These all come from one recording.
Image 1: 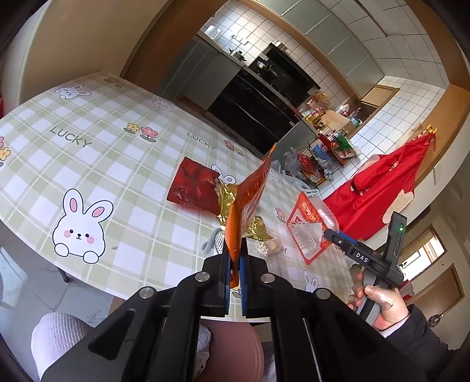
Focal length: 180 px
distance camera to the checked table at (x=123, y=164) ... 25.9 centimeters.
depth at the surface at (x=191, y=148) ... 43.6 centimeters.
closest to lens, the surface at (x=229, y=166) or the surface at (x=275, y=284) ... The surface at (x=275, y=284).
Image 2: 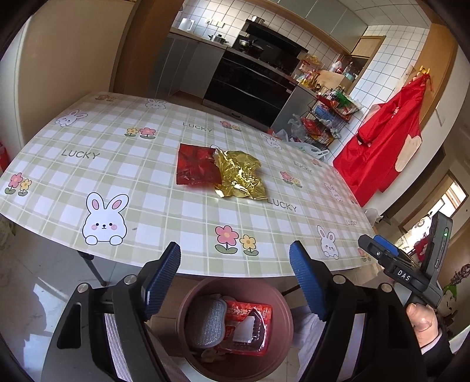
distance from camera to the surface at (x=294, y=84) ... 176.6 centimeters.
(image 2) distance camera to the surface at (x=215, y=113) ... 197.7 centimeters.
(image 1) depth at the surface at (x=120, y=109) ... 33.7 centimeters.
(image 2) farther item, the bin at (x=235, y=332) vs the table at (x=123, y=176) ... The bin.
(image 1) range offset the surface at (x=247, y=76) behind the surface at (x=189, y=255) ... 147.0 centimeters.
